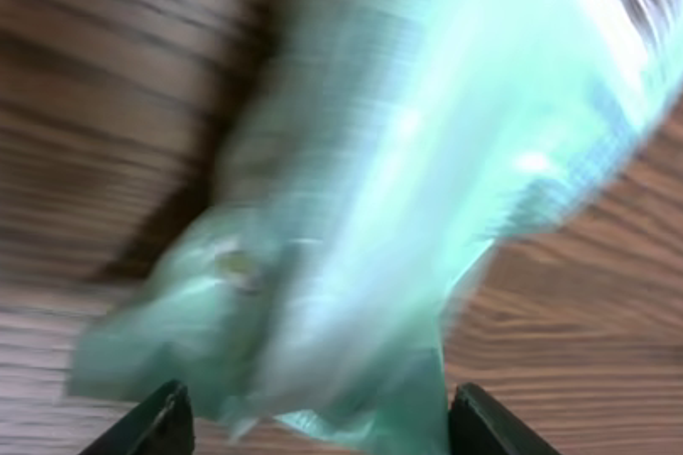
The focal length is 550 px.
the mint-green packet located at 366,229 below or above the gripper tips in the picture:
above
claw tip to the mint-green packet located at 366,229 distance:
3.4 cm
